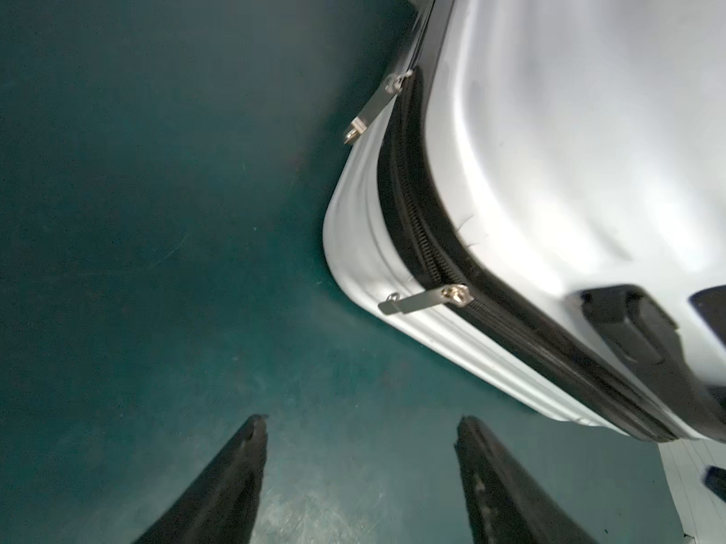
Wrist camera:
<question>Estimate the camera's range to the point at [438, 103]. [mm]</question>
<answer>130 millimetres</answer>
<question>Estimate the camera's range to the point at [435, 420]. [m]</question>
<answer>0.272 metres</answer>
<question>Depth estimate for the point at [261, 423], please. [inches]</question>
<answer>3.6 inches</answer>
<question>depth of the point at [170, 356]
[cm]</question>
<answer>17.4 centimetres</answer>
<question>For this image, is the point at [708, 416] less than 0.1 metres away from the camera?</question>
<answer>No</answer>
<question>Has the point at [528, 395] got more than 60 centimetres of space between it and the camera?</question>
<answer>No</answer>
